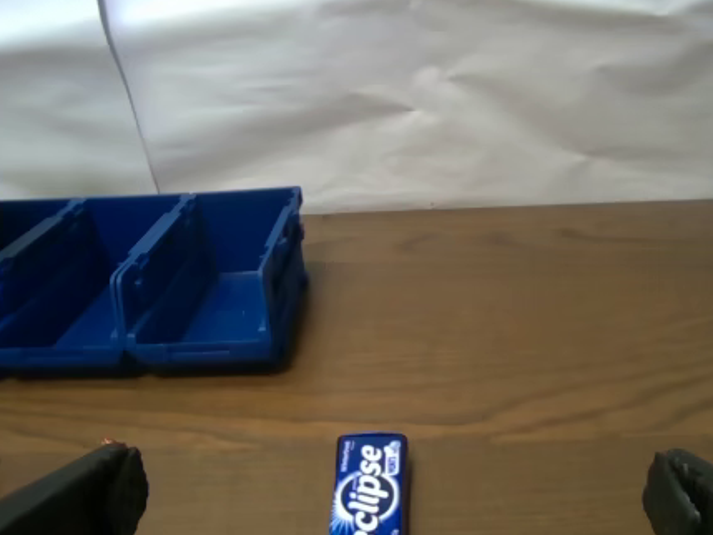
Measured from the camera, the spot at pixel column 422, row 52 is 52.5 centimeters away.
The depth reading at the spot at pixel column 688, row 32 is 49.6 centimeters.
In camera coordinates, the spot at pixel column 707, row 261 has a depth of 46.7 centimeters.
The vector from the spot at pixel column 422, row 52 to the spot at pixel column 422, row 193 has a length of 14.6 centimeters.
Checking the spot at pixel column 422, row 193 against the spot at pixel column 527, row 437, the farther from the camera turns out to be the spot at pixel column 422, row 193.
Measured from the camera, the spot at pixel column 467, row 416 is 33.3 centimeters away.
